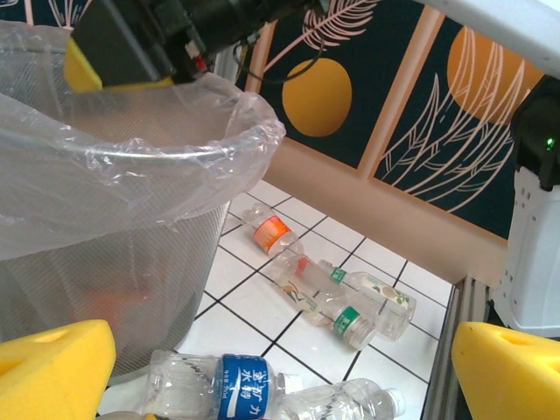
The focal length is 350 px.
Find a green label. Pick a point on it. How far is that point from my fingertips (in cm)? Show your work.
Where the fingertips would meet: pixel (283, 338), depth ≈ 9.4 cm
Green label: pixel (348, 315), depth ≈ 48.3 cm
Forward = object depth - fingertip depth = 48.3 - 9.4 = 38.9 cm
Right of the fingertips ≈ 9.7 cm
Down from the fingertips ≈ 11.0 cm
Distance = √(forward² + right² + down²) = √(38.9² + 9.7² + 11.0²) = 41.6 cm
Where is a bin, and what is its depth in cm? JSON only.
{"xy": [119, 181], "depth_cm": 20.9}
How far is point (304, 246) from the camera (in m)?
0.68
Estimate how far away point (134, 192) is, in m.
0.22
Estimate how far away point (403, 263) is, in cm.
72.4
